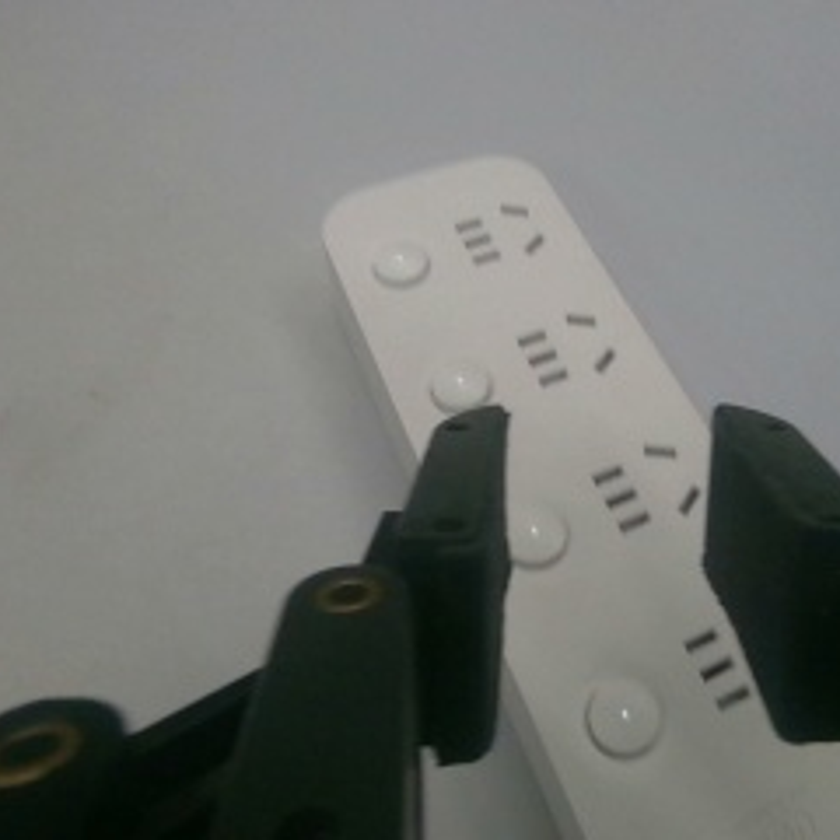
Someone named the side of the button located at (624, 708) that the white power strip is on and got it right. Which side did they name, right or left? left
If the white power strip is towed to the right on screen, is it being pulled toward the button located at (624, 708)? yes
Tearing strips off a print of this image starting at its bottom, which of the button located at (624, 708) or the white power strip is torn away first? the button
